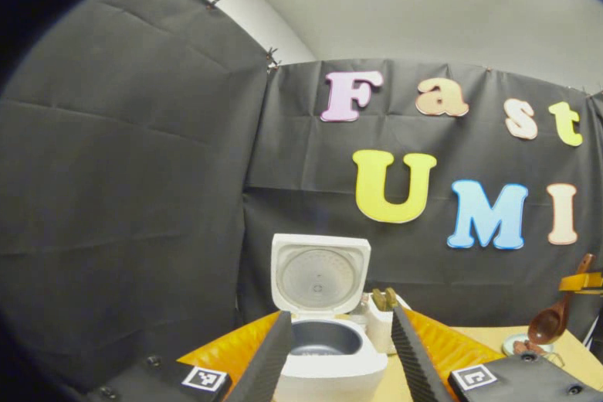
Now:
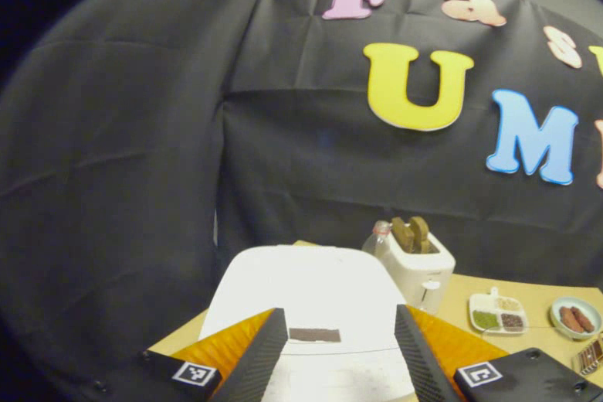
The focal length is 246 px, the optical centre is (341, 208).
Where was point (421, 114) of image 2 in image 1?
[395, 210]
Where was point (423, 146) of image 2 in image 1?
[397, 232]
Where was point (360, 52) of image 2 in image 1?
[350, 158]
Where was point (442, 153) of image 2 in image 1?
[411, 237]
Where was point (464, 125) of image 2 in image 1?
[429, 213]
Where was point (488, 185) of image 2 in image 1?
[449, 258]
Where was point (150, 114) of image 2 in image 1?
[190, 202]
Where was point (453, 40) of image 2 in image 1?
[422, 139]
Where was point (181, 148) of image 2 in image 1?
[212, 230]
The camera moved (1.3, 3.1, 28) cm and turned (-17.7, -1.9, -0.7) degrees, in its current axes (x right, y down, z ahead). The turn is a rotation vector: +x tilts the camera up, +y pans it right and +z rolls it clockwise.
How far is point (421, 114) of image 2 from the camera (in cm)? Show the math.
Match in image 1: (395, 210)
Lens distortion: too large to triangulate
Depth by eye ≈ 69.2 cm
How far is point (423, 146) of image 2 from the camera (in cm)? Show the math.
Match in image 1: (397, 232)
Lens distortion: too large to triangulate
Depth by eye ≈ 71.6 cm
